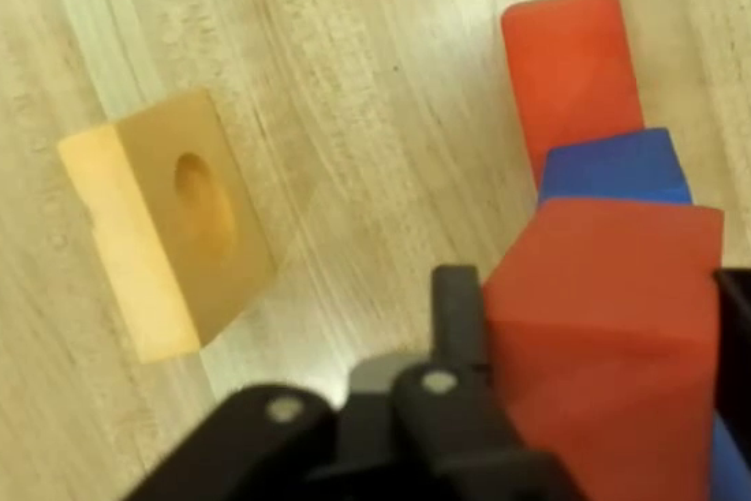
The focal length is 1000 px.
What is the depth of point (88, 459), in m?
0.418
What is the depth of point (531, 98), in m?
0.304
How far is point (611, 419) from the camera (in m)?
0.152
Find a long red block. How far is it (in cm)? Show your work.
Position in the image: (565, 43)
Edge pixels: (514, 96), (632, 70)
Size in the image = √((632 − 514)² + (96 − 70)²) = 121 px
Physical size ≈ 3.6 cm
Distance = focal length × physical size / size in the image = 1000 × 3.6 / 121 = 29.8 cm
